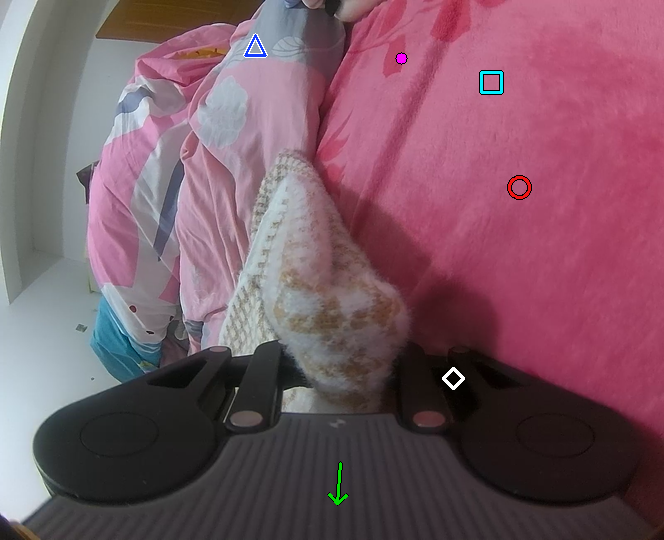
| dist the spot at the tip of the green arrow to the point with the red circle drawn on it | 0.103 m |
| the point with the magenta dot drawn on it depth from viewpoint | 0.198 m |
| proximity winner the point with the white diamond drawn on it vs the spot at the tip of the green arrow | the spot at the tip of the green arrow |
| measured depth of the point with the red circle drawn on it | 0.091 m |
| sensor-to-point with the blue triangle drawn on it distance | 0.361 m |
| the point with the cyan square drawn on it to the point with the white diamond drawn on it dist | 0.119 m |
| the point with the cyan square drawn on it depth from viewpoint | 0.108 m |
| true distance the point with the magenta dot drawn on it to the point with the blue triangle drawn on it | 0.276 m |
